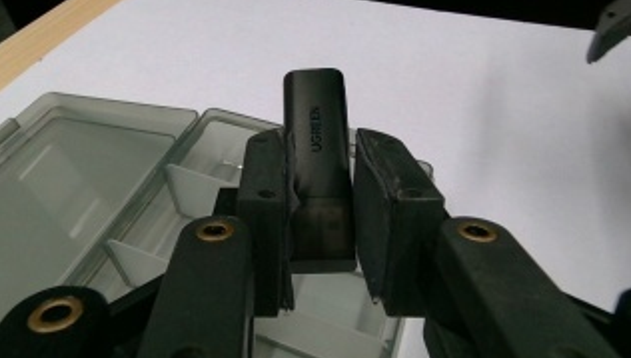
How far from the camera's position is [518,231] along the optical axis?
0.822ft

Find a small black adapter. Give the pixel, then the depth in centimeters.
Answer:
(316,159), 10.4 centimeters

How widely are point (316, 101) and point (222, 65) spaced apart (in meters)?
0.257

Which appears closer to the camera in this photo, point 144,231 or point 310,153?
point 310,153

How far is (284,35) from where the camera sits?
38.1 cm

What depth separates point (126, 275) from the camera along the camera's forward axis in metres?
0.202

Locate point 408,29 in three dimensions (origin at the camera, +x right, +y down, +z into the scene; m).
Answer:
(0.084, -0.136, 0.393)

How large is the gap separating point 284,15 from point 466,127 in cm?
20.4

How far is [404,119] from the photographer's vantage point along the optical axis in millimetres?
311

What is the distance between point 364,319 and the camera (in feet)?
0.687

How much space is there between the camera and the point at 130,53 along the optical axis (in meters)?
0.354

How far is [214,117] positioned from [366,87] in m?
0.134

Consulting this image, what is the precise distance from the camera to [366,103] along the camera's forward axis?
1.053 ft

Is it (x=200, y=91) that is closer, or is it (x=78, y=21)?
(x=200, y=91)

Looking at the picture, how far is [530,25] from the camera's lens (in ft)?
1.321

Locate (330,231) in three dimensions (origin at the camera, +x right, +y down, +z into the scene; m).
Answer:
(0.003, 0.011, 0.097)

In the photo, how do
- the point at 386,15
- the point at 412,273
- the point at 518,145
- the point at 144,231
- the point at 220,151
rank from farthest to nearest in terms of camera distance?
the point at 386,15
the point at 518,145
the point at 220,151
the point at 144,231
the point at 412,273

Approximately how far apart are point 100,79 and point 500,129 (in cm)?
30.1
